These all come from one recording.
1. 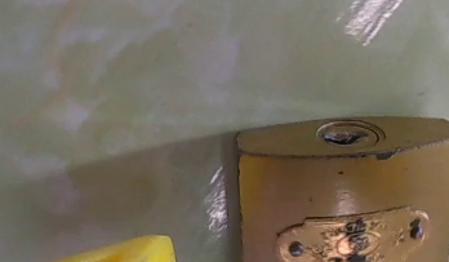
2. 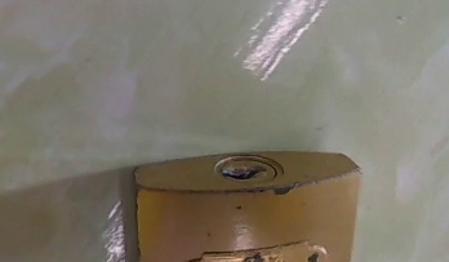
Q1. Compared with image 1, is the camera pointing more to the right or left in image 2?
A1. Right

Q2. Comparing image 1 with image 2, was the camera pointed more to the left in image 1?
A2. Yes

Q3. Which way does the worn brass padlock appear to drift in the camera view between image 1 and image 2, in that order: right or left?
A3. Left

